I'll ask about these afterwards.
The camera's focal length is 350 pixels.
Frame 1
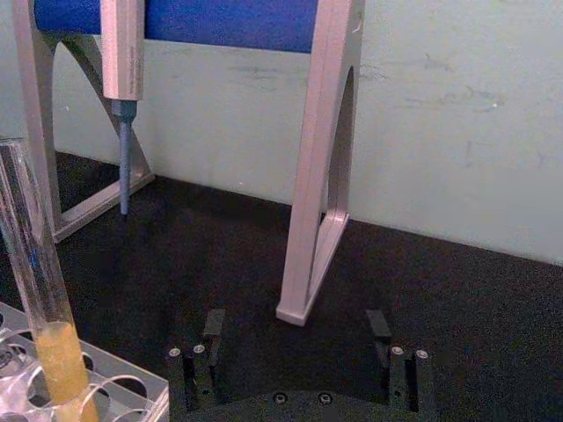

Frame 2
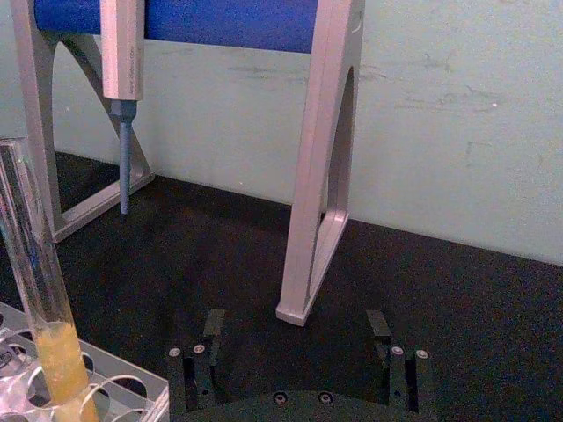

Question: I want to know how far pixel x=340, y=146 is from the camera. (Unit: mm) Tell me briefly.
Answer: 335 millimeters from the camera.

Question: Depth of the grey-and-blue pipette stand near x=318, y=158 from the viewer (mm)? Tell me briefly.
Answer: 240 millimeters or so.

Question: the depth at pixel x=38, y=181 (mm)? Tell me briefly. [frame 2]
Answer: Maybe 347 millimeters.

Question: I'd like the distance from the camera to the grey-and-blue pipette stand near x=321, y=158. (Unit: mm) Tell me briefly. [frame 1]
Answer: Approximately 239 millimeters.

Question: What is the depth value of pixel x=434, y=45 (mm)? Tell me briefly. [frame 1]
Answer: 307 millimeters or so.

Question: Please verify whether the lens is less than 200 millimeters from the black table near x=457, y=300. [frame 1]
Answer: No

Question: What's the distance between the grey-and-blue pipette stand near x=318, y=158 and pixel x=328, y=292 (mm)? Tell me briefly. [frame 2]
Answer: Roughly 140 millimeters.

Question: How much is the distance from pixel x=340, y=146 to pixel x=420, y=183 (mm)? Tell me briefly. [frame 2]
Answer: About 106 millimeters, straight-line.

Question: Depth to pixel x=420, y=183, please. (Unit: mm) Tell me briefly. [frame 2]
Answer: Estimated at 374 millimeters.

